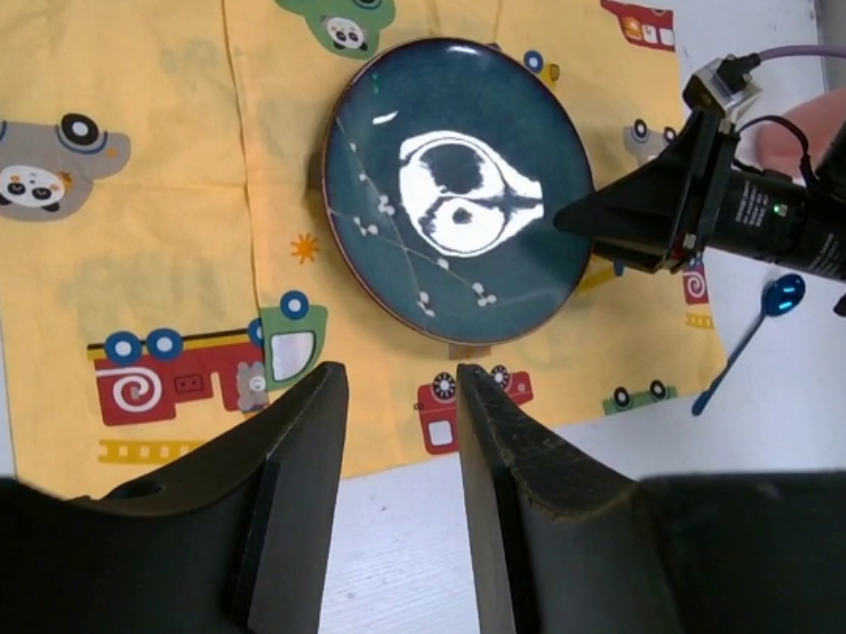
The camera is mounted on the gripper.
How far away from the viewer does the dark blue plate @ 454,154 sit?
Answer:
Around 43.9 centimetres.
sideways offset the dark blue plate @ 454,154 vs gripper
Answer:
3.0 centimetres to the right.
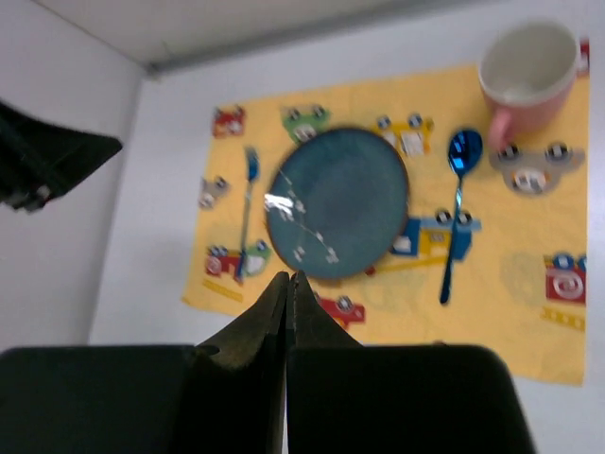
How far away from the viewer does the dark teal plate @ 338,217 sit?
Answer:
Around 51.4 centimetres.
sideways offset the spoon @ 465,151 vs gripper
Answer:
20.1 centimetres to the right.
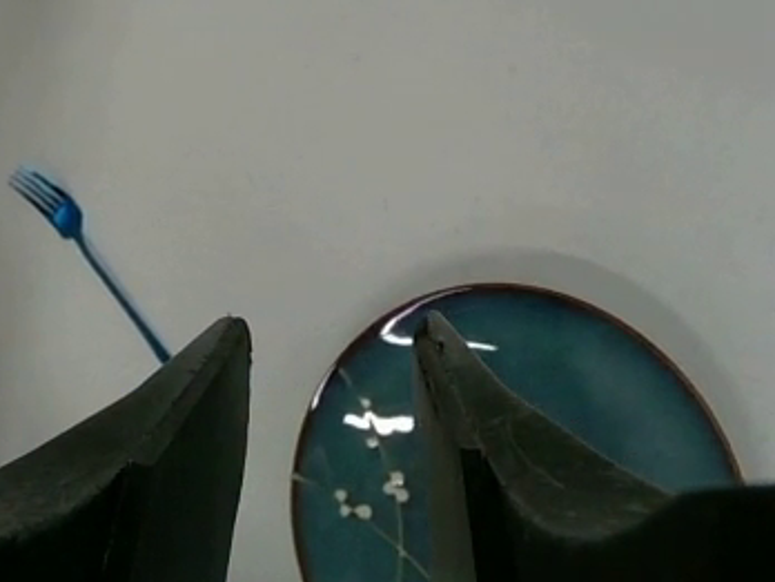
How far away from the viewer does the dark teal plate @ 557,348 sit?
Answer:
Around 38.7 centimetres.
sideways offset the dark teal plate @ 557,348 vs gripper
Answer:
9.2 centimetres to the right.
